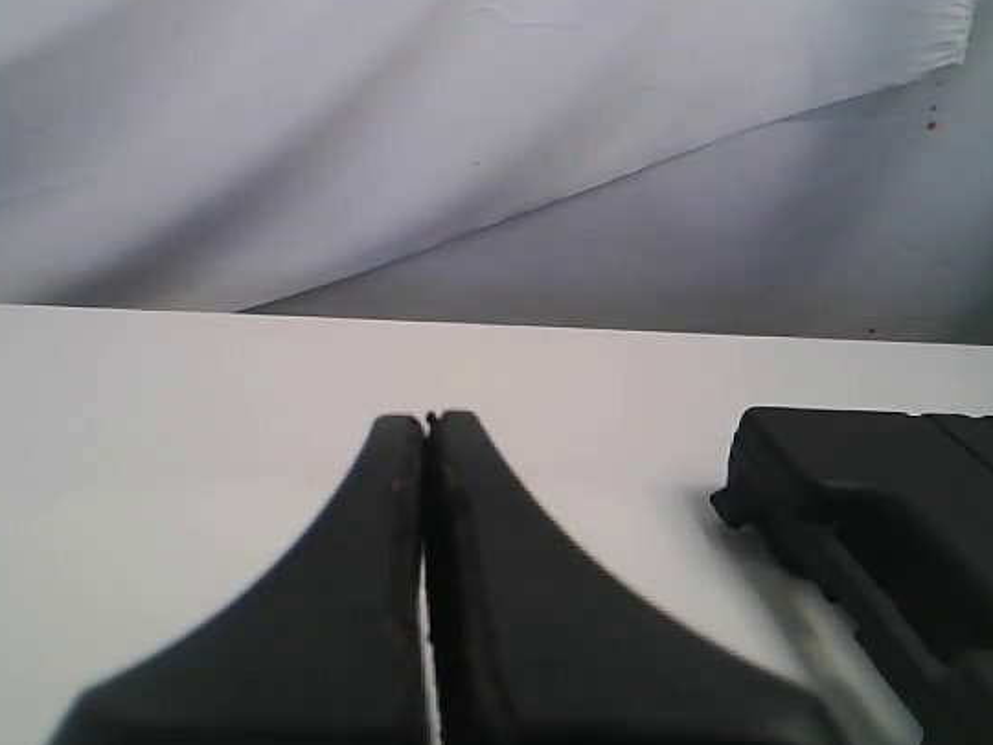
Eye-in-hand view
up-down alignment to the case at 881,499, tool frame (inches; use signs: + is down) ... 7
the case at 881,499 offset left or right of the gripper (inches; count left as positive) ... -9
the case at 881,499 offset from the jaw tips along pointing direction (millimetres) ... 272
